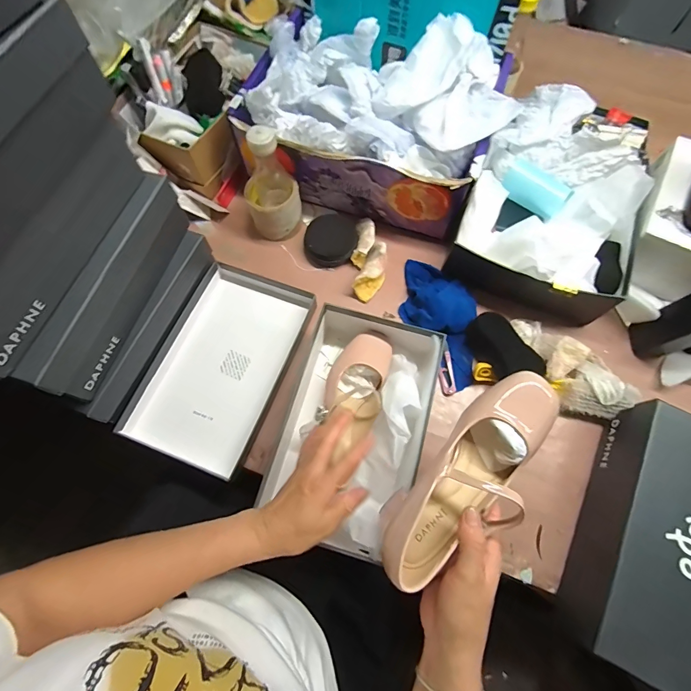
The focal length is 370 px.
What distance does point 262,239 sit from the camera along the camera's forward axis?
0.679m

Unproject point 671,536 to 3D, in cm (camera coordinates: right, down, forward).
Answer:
(36.5, 21.3, 41.3)

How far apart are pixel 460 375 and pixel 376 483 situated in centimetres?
21.6

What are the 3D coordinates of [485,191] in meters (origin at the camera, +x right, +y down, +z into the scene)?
(0.221, -0.244, 0.586)

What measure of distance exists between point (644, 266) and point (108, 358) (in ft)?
2.777

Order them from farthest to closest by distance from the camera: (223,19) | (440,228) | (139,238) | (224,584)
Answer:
(223,19) > (440,228) > (139,238) > (224,584)

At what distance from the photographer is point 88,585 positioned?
0.310 m

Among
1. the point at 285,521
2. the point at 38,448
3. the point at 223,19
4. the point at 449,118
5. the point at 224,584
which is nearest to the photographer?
the point at 285,521

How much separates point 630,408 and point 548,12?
7.298 ft

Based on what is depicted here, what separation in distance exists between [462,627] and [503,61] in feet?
2.621

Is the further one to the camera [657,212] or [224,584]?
[657,212]

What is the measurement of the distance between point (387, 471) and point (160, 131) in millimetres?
674

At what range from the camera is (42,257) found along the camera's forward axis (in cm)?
37.7

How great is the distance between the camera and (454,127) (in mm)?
547

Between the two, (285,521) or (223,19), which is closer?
(285,521)

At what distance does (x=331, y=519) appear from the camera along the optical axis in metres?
0.378

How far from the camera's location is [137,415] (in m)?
0.544

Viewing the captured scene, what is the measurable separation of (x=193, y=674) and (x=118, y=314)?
1.288ft

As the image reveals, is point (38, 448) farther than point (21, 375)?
Yes

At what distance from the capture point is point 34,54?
31.1cm

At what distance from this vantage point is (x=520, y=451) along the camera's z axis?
0.357 meters

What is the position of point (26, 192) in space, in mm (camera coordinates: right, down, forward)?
(-289, -139, 334)

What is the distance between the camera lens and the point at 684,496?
42.4cm
